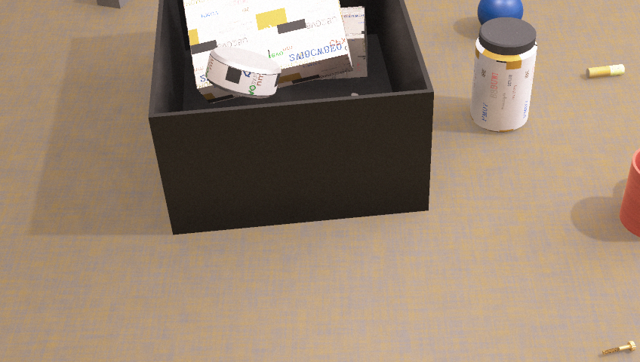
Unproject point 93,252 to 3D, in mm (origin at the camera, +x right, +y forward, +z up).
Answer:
(-260, 1022, -82)

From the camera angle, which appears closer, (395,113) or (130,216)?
(395,113)

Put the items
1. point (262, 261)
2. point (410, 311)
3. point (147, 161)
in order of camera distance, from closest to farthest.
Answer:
point (410, 311) → point (262, 261) → point (147, 161)

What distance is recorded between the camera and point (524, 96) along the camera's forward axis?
3.678 ft

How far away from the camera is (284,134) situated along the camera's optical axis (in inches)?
37.71

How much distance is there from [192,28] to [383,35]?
0.293 m

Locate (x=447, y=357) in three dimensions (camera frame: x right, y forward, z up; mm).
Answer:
(126, 887, -176)

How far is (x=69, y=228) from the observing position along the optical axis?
105.4cm

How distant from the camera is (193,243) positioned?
1.025 meters

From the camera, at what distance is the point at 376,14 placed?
1325mm

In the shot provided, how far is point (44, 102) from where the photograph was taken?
125.4 centimetres

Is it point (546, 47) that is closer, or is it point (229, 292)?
point (229, 292)

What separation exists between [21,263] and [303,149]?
0.348 metres

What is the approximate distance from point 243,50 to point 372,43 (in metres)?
0.316

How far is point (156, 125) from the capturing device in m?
0.935

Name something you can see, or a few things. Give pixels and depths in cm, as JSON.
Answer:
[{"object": "bolt", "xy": [629, 346], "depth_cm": 87.9}, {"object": "battery", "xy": [604, 71], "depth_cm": 123.0}]

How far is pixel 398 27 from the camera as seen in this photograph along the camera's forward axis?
1119mm

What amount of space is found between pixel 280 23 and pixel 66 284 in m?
0.401
